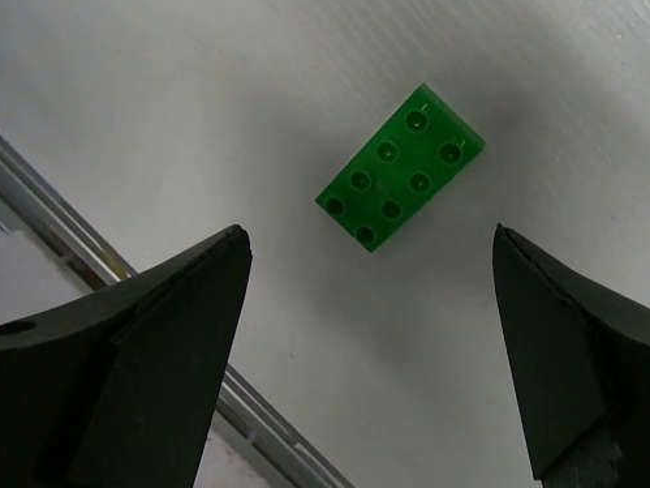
**Question:** Sideways distance, fingertips to the dark green lego at pixel (x=422, y=148)?
**Answer:** 1.7 cm right

**Question:** How far should I advance the hand so its fingertips are level with the dark green lego at pixel (x=422, y=148)?
1. 2.2 cm
2. 4.3 cm
3. 1.1 cm
4. 8.6 cm
**Answer:** 2

